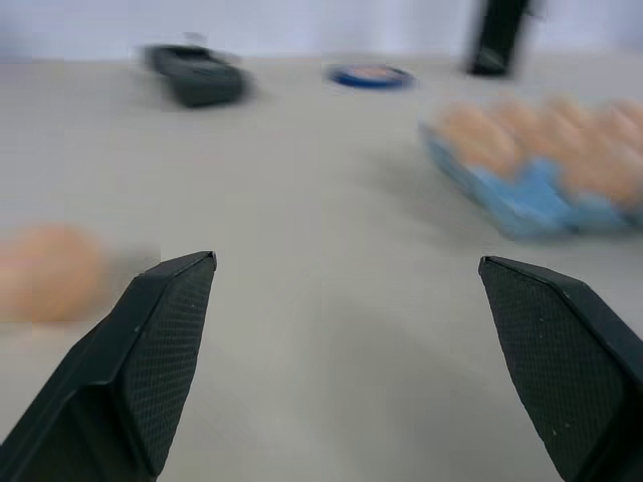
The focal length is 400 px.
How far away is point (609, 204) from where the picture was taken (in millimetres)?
231

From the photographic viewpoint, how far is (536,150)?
264mm

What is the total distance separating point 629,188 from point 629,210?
0.01 m

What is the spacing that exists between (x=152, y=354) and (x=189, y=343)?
0.02 metres

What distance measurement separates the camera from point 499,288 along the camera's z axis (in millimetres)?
93

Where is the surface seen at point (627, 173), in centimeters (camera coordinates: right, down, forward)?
(19.1, -4.3, 24.3)

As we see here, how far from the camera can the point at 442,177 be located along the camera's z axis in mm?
310

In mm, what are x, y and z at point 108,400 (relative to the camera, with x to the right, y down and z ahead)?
(-31, 23, 57)

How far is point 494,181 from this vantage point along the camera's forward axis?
25.1 cm

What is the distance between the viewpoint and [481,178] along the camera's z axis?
0.831 feet

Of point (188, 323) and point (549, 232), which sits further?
point (549, 232)

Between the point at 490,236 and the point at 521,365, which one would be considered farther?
the point at 490,236

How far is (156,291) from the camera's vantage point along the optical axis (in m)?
0.07

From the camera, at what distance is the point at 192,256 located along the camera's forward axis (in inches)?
3.67

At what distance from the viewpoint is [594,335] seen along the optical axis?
63mm

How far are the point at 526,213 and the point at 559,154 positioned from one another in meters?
0.06

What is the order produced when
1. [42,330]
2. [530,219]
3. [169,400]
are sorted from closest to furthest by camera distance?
1. [169,400]
2. [42,330]
3. [530,219]

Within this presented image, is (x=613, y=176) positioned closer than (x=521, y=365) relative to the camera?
No

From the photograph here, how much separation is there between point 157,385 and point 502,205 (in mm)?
223

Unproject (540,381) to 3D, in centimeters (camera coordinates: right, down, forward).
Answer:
(4.2, 2.7, 7.5)

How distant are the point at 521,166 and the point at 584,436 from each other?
0.23 m

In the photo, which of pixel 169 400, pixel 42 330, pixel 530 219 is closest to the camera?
pixel 169 400
